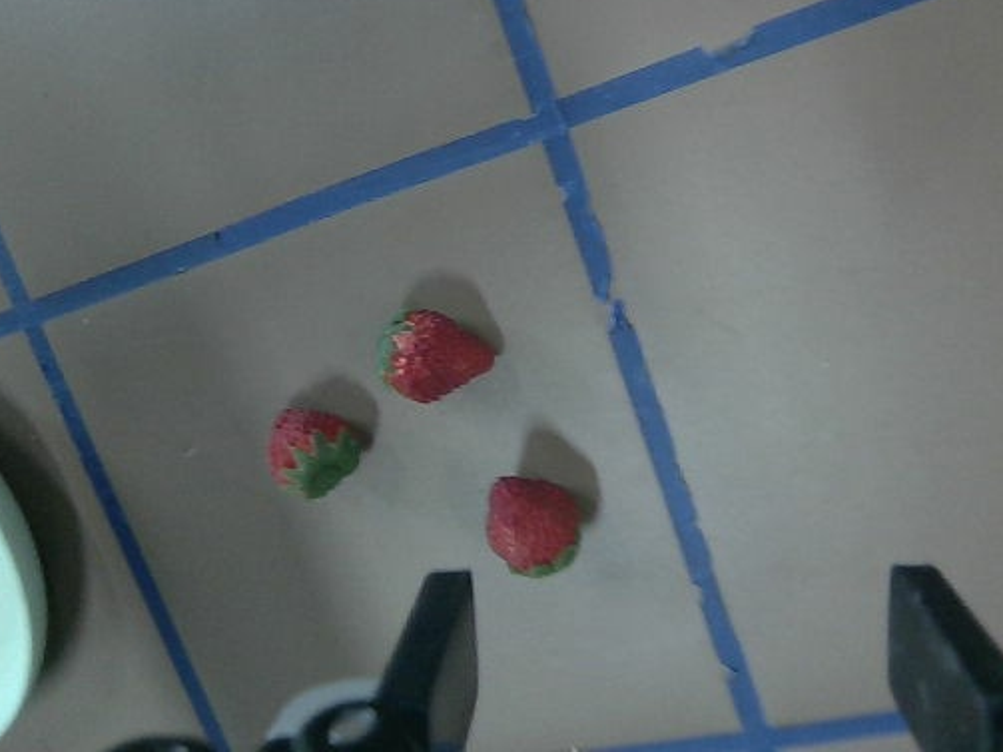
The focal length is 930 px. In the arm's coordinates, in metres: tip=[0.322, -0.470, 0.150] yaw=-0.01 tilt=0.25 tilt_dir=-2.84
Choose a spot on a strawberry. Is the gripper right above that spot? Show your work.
Strawberry: pixel (533, 521)
Where the gripper would land: (761, 368)
Offset right in the picture ≈ -0.073 m
Offset up in the picture ≈ -0.050 m
Picture right, in the arm's axes = (cos(yaw), sin(yaw)) = (cos(-0.01), sin(-0.01)) = (1.000, -0.010)
Picture up, in the arm's axes = (-sin(yaw), cos(yaw)) = (0.010, 1.000)
Move = offset right · picture right + offset up · picture up = -0.073 · (1.000, -0.010) + (-0.050) · (0.010, 1.000) = (-0.073, -0.049) m
Target = tip + move = (0.322, -0.470) + (-0.073, -0.049) = (0.249, -0.519) m
Length of the move = √((-0.073)² + (-0.049)²) = 0.088 m
Lined up (within 0.02 m)? 0.088 ≥ 0.02, so no
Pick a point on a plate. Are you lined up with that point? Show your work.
Plate: pixel (4, 581)
Where the gripper would land: (761, 368)
Offset right in the picture ≈ -0.324 m
Offset up in the picture ≈ -0.111 m
Picture right, in the arm's axes = (cos(yaw), sin(yaw)) = (cos(-0.01), sin(-0.01)) = (1.000, -0.010)
Picture up, in the arm's axes = (-sin(yaw), cos(yaw)) = (0.010, 1.000)
Move = offset right · picture right + offset up · picture up = -0.324 · (1.000, -0.010) + (-0.111) · (0.010, 1.000) = (-0.325, -0.108) m
Target = tip + move = (0.322, -0.470) + (-0.325, -0.108) = (-0.003, -0.578) m
Length of the move = √((-0.325)² + (-0.108)²) = 0.342 m
Lined up (within 0.02 m)? 0.342 ≥ 0.02, so no
